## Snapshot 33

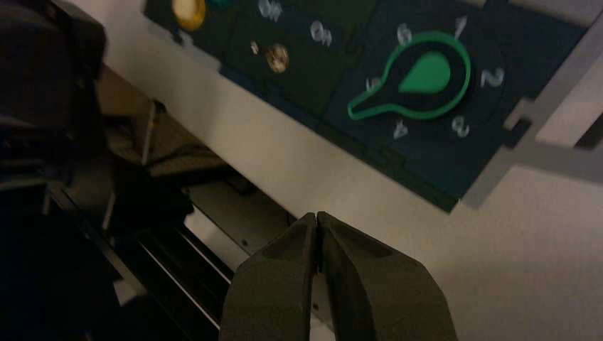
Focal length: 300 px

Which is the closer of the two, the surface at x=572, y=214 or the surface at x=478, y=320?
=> the surface at x=572, y=214
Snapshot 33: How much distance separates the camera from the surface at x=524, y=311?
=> 0.223 metres
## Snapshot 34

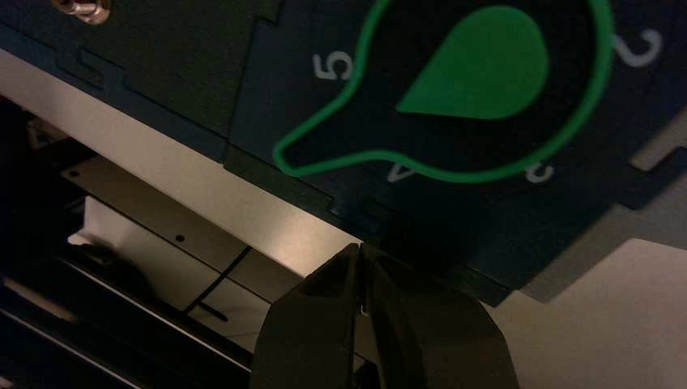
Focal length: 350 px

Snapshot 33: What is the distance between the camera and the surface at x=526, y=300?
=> 0.222 metres
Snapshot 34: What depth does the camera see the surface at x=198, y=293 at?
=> 0.471 metres
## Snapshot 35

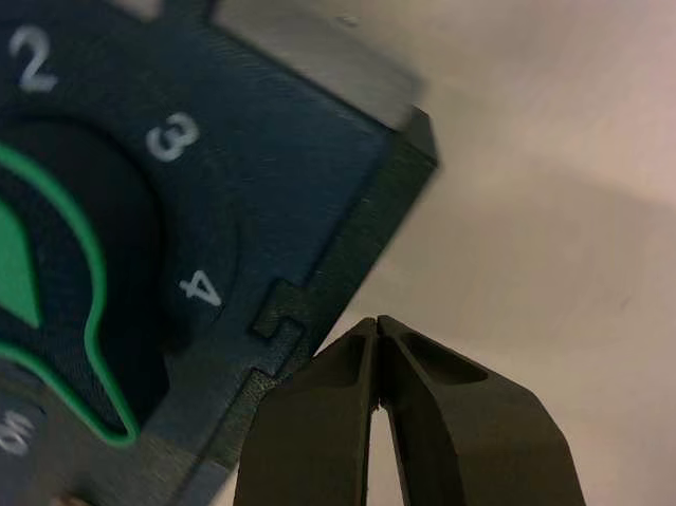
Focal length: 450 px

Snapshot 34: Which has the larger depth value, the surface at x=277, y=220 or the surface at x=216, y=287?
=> the surface at x=216, y=287
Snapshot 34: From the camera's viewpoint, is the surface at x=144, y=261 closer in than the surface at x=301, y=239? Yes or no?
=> no
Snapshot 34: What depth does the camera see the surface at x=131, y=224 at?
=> 0.441 metres
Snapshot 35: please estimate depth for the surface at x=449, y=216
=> 0.173 metres
